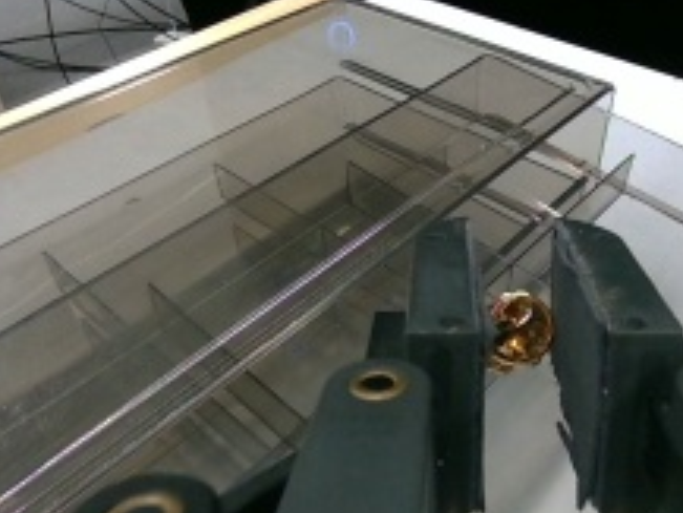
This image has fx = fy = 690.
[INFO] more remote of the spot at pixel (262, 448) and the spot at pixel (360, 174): spot at pixel (360, 174)
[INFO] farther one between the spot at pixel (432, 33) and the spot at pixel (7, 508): spot at pixel (432, 33)
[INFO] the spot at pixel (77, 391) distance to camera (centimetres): 15.6
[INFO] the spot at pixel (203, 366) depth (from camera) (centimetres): 15.2
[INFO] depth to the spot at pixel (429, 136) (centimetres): 22.6
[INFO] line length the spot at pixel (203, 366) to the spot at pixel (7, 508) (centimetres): 4.1
